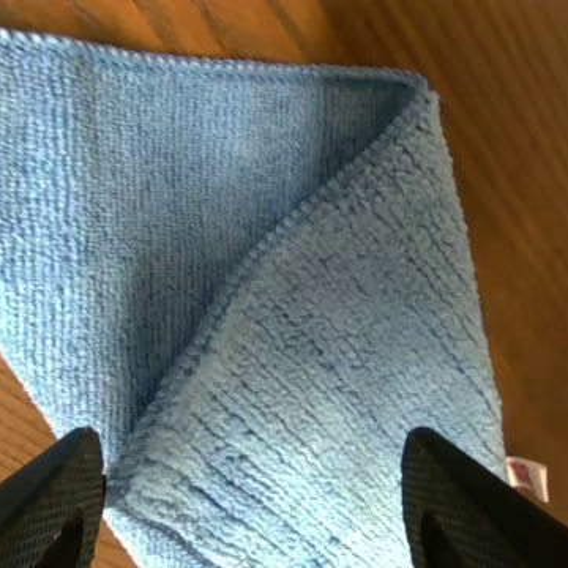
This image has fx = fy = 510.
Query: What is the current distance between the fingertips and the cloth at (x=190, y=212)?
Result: 2.7 in.
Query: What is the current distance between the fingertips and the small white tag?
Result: 6.9 in.
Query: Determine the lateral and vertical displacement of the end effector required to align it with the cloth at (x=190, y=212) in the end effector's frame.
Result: 0.6 in left, 1.3 in up.
